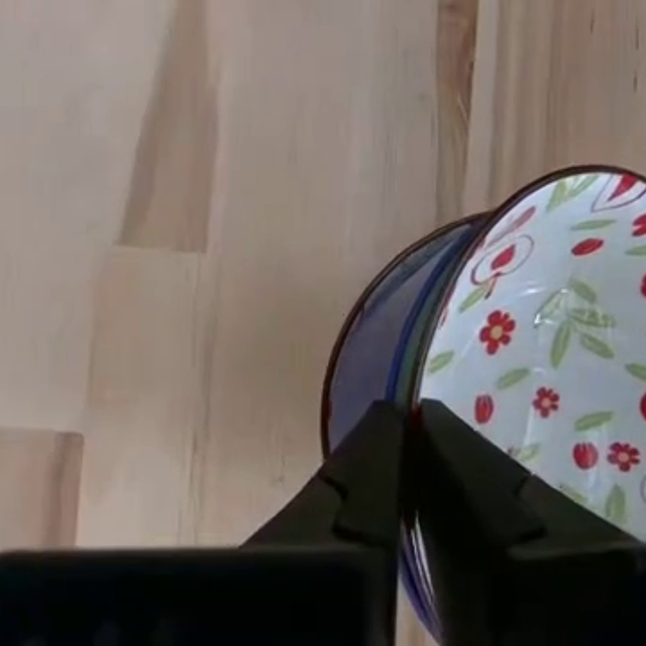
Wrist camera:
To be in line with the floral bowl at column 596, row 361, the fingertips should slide 0.054 meters right.
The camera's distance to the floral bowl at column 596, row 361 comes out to 0.154 meters.
